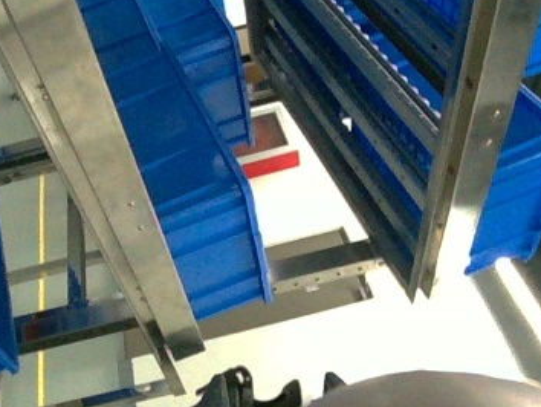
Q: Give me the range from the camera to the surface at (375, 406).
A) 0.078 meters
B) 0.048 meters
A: A
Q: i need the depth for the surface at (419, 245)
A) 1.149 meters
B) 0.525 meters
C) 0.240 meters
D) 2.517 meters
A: A
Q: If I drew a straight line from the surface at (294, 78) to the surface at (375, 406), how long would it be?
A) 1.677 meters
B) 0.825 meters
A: A
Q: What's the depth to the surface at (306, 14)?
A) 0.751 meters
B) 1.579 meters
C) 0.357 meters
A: B
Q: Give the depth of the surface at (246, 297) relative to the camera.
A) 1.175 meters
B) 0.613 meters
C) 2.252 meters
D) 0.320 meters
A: A
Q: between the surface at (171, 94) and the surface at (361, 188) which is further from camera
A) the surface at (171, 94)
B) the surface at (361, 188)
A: B
